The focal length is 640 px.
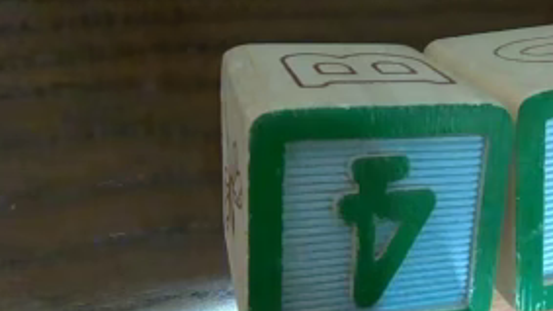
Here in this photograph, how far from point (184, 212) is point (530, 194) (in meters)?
0.050

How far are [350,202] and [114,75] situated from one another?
0.135 ft

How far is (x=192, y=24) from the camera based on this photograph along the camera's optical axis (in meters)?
0.088

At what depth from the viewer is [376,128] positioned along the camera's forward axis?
6.2cm

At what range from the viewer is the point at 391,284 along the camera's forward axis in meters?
0.068

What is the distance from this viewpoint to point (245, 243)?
68 millimetres

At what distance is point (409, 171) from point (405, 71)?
0.050ft

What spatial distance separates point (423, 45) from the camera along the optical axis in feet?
0.309

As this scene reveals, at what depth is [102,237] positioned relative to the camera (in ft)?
0.320

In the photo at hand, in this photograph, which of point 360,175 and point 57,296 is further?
point 57,296

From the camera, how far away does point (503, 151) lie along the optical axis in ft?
0.213

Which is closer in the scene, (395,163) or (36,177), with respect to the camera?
(395,163)

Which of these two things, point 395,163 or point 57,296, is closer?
point 395,163

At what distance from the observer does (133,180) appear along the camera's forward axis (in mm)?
95

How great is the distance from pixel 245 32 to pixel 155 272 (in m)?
0.038

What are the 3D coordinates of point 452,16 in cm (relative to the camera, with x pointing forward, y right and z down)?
(9.3, 2.7, -2.1)

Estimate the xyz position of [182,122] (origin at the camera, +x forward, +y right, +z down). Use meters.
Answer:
(0.093, -0.013, -0.005)

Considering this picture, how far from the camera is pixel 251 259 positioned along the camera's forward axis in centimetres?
6.5

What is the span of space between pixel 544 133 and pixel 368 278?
26 mm

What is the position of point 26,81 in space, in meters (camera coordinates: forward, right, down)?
(0.088, -0.031, -0.010)

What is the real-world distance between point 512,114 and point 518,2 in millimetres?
35
